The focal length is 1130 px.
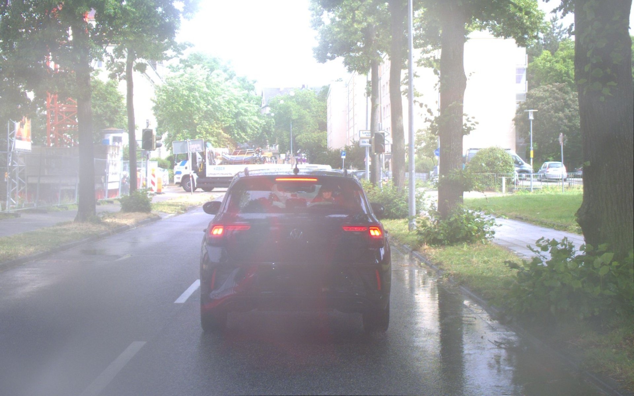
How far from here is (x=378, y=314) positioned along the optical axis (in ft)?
32.4

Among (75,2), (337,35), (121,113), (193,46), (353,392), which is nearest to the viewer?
(353,392)

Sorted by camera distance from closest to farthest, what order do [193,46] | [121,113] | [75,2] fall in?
[75,2] → [193,46] → [121,113]

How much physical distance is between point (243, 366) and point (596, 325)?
2996 mm

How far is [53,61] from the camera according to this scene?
92.1 ft

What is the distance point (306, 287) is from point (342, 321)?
47 centimetres

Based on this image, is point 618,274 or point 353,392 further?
point 618,274

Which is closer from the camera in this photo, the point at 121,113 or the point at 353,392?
the point at 353,392

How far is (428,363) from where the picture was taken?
9.75m

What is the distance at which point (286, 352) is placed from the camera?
9.74m

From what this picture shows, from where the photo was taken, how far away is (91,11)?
27.0 meters

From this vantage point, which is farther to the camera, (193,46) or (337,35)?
(337,35)

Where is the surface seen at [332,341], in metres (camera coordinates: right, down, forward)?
(0.15, 1.26, 9.75)

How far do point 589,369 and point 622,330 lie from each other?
1.02 metres

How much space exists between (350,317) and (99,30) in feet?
69.0

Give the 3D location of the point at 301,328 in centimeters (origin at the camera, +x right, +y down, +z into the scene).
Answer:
(-12, 116, 981)

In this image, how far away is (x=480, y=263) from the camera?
59.3ft

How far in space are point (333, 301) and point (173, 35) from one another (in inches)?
879

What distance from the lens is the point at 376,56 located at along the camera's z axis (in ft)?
147

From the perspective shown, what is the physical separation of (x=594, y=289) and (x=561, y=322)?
43 centimetres

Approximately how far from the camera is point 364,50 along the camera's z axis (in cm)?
4689

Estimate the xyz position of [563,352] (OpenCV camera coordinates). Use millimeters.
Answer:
(2067, 1313, 9398)

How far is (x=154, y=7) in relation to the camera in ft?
104
